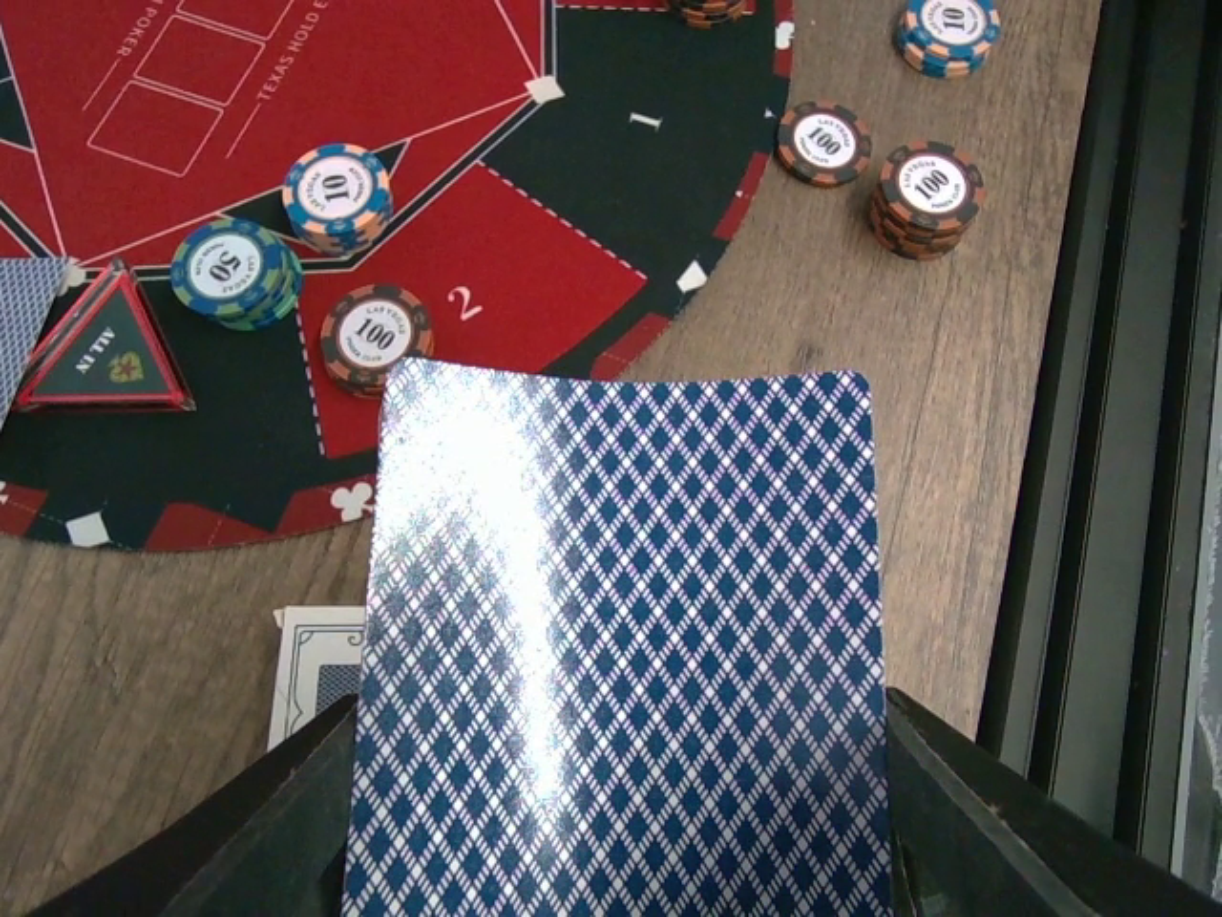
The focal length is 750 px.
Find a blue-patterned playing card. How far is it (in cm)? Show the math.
Pixel: (621, 717)
Endpoints: (368, 637), (882, 639)
Size in pixels = √((882 − 368)² + (639 − 637)²) = 514 px
Real size ≈ 5.6 cm
Depth = focal length × real size / size in pixels = 750 × 5.6 / 514 = 8.2 cm
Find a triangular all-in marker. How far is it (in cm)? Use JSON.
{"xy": [104, 362], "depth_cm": 27.4}
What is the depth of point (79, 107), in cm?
31.2
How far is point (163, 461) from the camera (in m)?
0.27
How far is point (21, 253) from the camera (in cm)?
29.3
